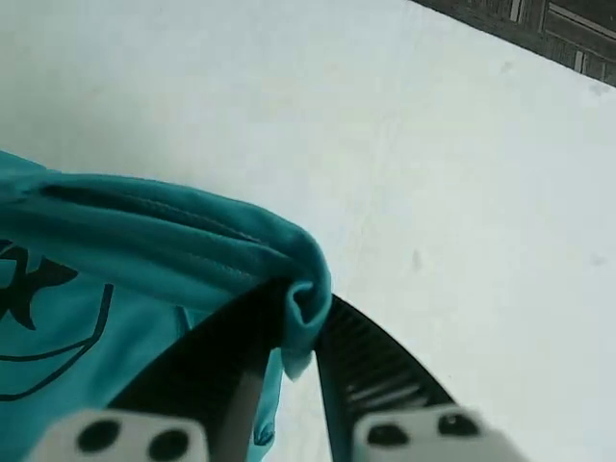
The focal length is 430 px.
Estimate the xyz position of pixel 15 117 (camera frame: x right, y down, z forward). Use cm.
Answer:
(-17.4, -6.5, 24.9)

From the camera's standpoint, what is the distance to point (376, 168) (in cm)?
29.4

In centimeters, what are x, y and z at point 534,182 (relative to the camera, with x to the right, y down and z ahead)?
(15.9, -3.6, 32.1)

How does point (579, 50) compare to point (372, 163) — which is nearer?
point (372, 163)

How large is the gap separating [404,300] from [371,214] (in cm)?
6.1

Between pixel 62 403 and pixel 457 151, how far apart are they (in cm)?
28.4

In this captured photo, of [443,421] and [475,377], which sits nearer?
[443,421]

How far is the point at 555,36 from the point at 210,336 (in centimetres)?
144.5

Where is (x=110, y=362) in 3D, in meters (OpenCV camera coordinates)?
(-0.106, 0.067, 0.223)

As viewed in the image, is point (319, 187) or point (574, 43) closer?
point (319, 187)

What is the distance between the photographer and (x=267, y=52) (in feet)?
0.95

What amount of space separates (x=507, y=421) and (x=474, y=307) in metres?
0.08

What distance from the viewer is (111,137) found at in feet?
0.85

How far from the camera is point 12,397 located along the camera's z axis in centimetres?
21.3

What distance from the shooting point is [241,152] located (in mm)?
275

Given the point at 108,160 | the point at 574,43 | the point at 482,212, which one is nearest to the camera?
the point at 108,160

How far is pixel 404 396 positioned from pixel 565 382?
10.84 inches

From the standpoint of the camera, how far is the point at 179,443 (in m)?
0.07

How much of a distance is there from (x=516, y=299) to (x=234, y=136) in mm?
221

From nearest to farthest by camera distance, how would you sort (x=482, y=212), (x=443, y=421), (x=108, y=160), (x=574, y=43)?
(x=443, y=421) < (x=108, y=160) < (x=482, y=212) < (x=574, y=43)

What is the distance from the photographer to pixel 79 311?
222 millimetres

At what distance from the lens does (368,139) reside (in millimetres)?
296

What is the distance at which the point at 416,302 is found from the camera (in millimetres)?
286
